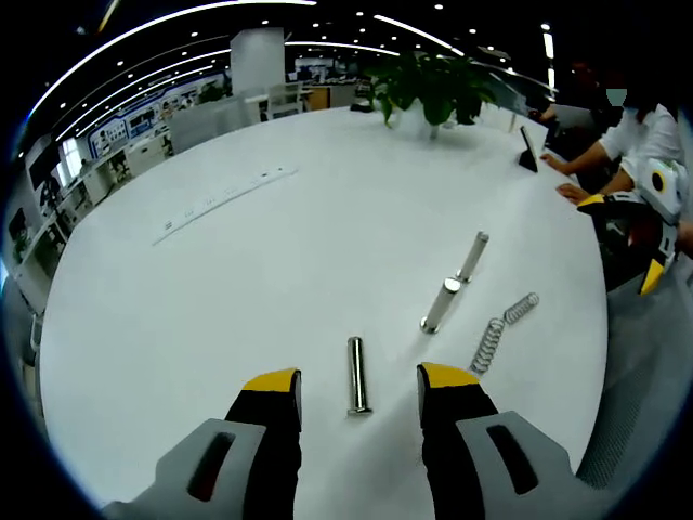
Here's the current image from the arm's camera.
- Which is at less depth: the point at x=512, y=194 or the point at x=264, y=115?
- Depth-wise, of the point at x=512, y=194 and the point at x=264, y=115, the nearer is the point at x=512, y=194.
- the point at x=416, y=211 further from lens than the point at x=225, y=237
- yes
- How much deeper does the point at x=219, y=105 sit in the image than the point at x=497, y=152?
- How much farther the point at x=219, y=105 is than the point at x=497, y=152 from the camera: 0.204m.
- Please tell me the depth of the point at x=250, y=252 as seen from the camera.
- The range from the camera to the point at x=250, y=252 is 0.246m.
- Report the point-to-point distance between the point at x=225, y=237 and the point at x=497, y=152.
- The point at x=497, y=152 lies at a distance from the point at x=225, y=237 of about 0.838m.
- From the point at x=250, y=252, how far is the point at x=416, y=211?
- The distance separating the point at x=250, y=252 and the point at x=416, y=211 is roughly 0.225m.
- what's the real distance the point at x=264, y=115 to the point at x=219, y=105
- The point at x=264, y=115 and the point at x=219, y=105 are 1.839m apart.
